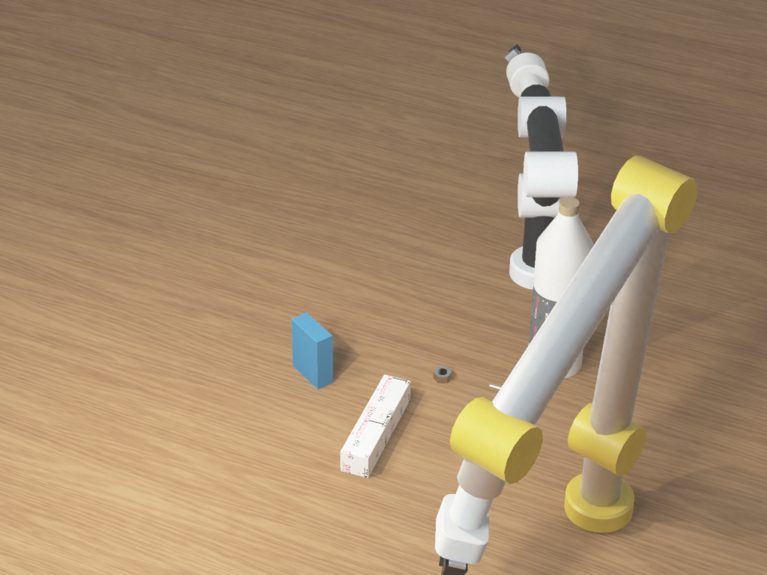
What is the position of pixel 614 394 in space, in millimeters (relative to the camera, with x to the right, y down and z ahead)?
(315, 145, 2269)

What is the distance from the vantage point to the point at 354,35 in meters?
3.57

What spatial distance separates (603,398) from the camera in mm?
2282

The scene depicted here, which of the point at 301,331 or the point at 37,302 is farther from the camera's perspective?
the point at 37,302

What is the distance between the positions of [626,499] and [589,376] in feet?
1.05

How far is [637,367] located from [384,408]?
455 mm

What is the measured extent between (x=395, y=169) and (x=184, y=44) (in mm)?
653

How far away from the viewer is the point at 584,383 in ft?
8.71

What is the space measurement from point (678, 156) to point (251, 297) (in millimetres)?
915

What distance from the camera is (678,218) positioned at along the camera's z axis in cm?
212.3

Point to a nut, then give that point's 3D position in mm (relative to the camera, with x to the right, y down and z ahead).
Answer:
(442, 374), at (94, 140, 2670)

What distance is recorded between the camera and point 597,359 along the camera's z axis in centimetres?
270.6

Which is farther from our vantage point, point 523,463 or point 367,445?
point 367,445

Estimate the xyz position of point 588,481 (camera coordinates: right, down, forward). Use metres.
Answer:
(0.292, 0.277, 2.370)

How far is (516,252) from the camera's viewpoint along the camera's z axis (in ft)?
9.45

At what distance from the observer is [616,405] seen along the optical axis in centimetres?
227.8

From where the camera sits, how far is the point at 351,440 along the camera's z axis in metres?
2.48

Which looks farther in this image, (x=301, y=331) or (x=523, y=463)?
(x=301, y=331)
